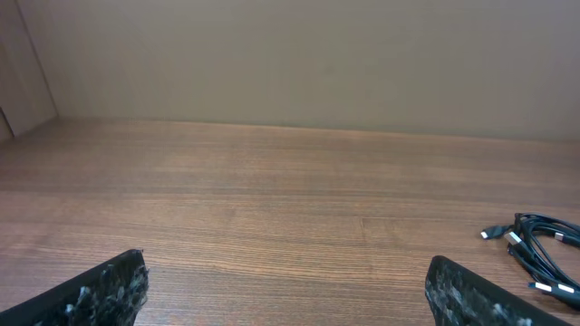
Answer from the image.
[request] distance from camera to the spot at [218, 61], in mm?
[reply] about 581 millimeters
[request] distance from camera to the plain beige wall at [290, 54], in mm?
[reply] about 566 millimeters
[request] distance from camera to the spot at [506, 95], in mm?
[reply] about 576 millimeters
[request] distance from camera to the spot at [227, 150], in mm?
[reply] about 527 millimeters
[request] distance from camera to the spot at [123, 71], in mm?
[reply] about 602 millimeters
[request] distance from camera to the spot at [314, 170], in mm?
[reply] about 475 millimeters
